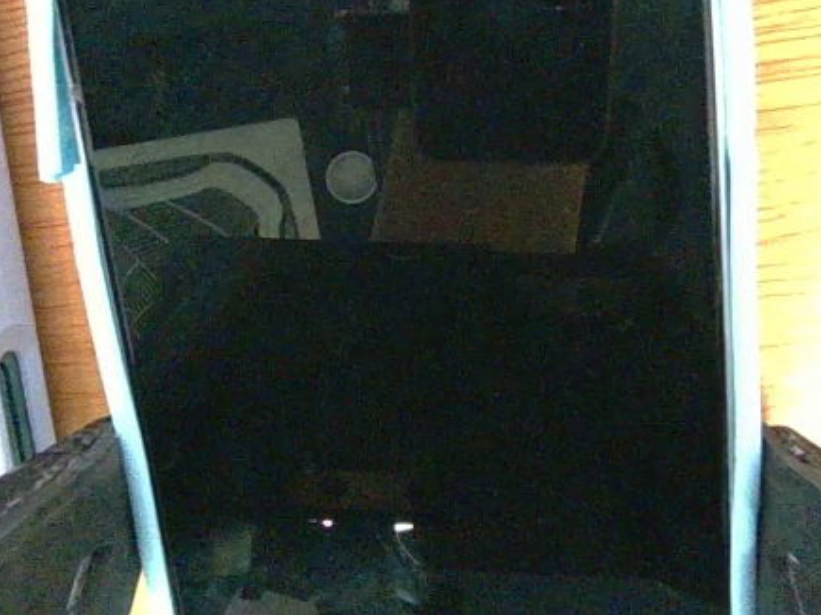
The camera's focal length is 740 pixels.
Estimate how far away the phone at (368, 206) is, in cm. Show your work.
Real span: about 7.4 cm
Opposite edges: (71, 214), (730, 198)
Span in the image = sqrt((730 - 71)^2 + (214 - 198)^2) = 659 px
Distance from the camera = focal length * real span / span in the image = 740 * 7.4 / 659 = 8.3 cm
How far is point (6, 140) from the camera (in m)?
0.100
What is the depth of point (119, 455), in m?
0.087
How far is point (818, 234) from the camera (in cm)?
9.1
